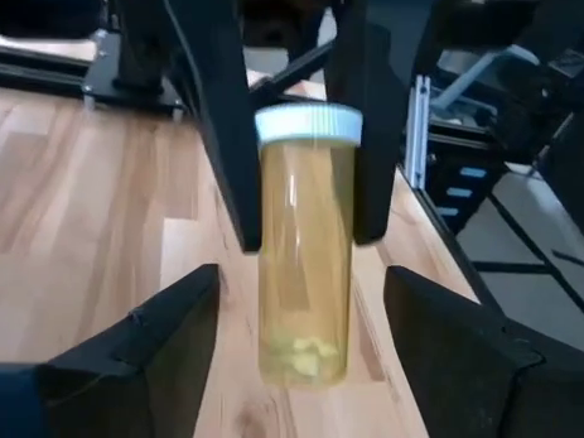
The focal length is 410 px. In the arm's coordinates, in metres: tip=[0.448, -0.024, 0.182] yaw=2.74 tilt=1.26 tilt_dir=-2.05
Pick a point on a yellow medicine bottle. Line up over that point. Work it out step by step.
Yellow medicine bottle: at (307, 250)
Spot straight below the gripper: (310, 285)
Gap right in the image ≈ -0.006 m
Gap up in the image ≈ -0.006 m (measured in the arm's xy plane; from this camera angle, the point appears above the landing spot)
Image right, in the arm's axes = (cos(yaw), sin(yaw)) = (cos(2.74), sin(2.74)) = (-0.920, 0.391)
Image up, in the arm's axes = (-sin(yaw), cos(yaw)) = (-0.391, -0.920)
Move = gap right · image right + gap up · image up = -0.006 · (-0.920, 0.391) + (-0.006) · (-0.391, -0.920) = (0.008, 0.003) m
Goal = tip + move = (0.448, -0.024) + (0.008, 0.003) = (0.456, -0.021) m
Length of the move = √(0.008² + 0.003²) = 0.009 m
Lined up before moving (within 0.02 m)? 0.009 < 0.02, so yes
